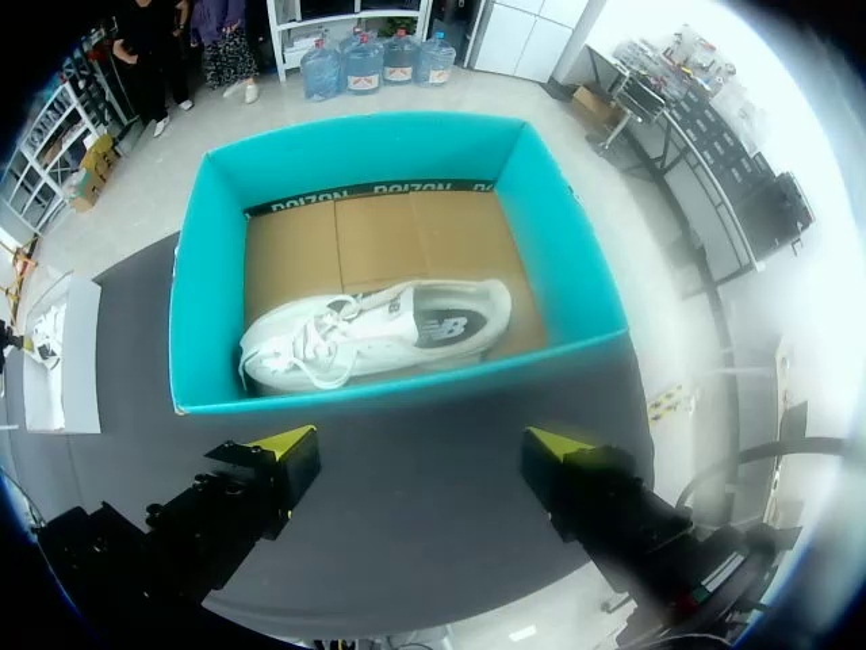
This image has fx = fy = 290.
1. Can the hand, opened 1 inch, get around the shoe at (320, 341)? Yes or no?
no
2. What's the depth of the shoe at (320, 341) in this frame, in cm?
approx. 25.2 centimetres
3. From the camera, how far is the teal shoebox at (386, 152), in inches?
approx. 12.1 inches
